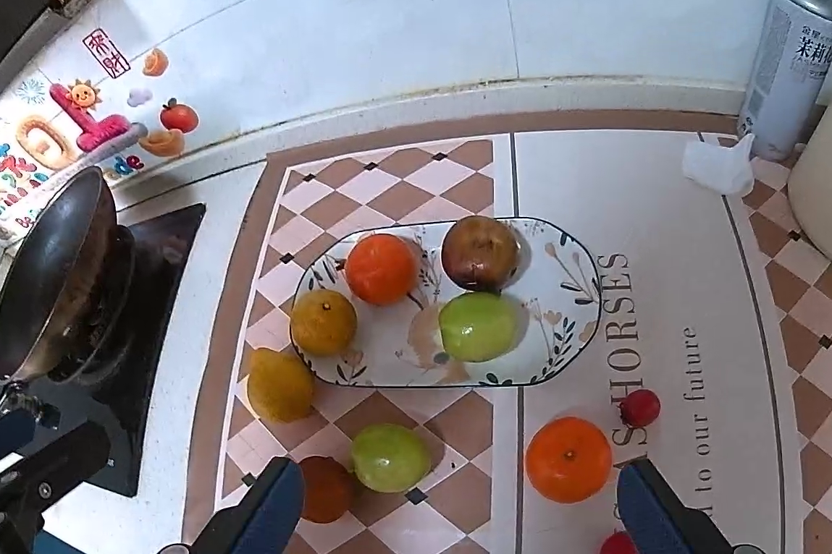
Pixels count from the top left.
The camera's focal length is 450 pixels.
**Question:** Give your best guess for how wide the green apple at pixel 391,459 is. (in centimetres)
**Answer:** To grasp the green apple at pixel 391,459, the gripper must open about 5.8 centimetres.

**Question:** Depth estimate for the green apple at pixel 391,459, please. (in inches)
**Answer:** The distance from the camera to the green apple at pixel 391,459 is 12.3 inches.

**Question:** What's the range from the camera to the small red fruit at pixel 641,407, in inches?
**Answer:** In this image, the depth of the small red fruit at pixel 641,407 is roughly 12.5 inches.

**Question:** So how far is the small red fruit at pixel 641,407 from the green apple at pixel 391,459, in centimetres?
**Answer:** The Euclidean distance from the small red fruit at pixel 641,407 to the green apple at pixel 391,459 measures 19.0 centimetres.

